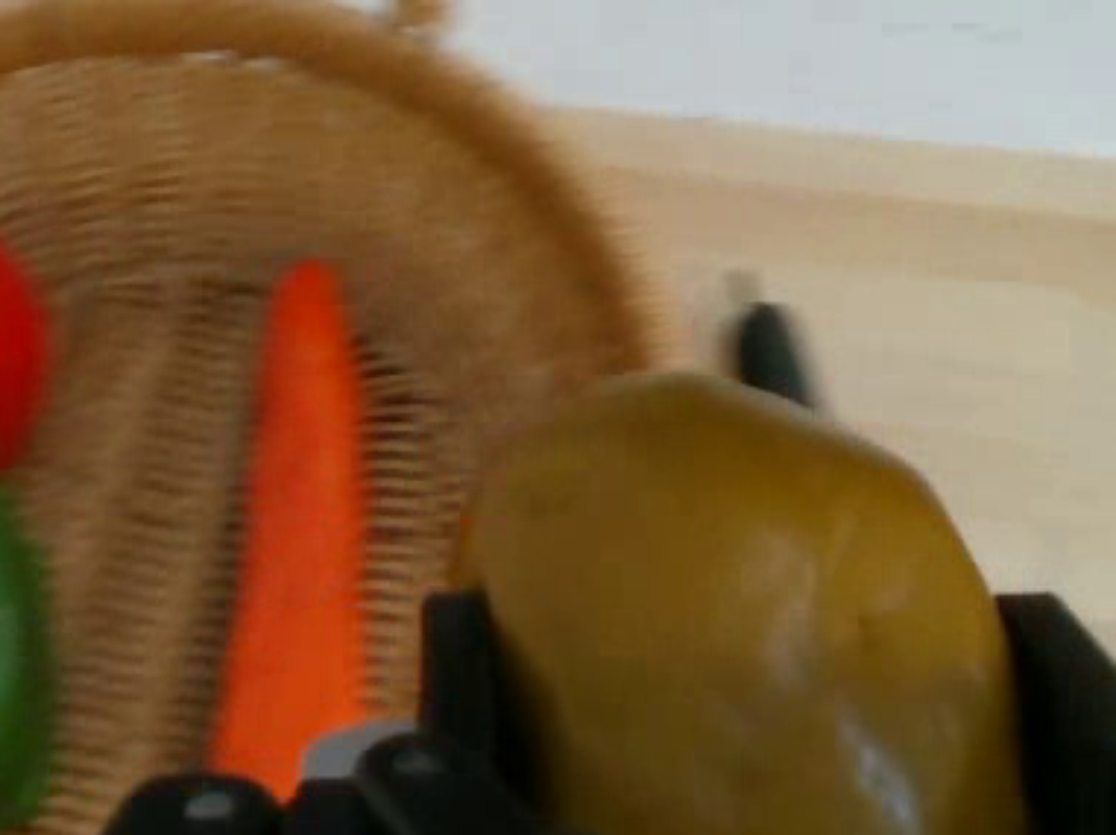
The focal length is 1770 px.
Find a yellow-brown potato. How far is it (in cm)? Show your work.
Location: (754, 640)
Edges: (528, 726), (999, 631)
Size in the image = √((999 − 528)² + (726 − 631)²) = 480 px
True size ≈ 4.4 cm
Distance from the camera = focal length × true size / size in the image = 1770 × 4.4 / 480 = 16.2 cm
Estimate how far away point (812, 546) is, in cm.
16.0
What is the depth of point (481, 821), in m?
0.125
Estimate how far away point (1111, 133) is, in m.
0.513
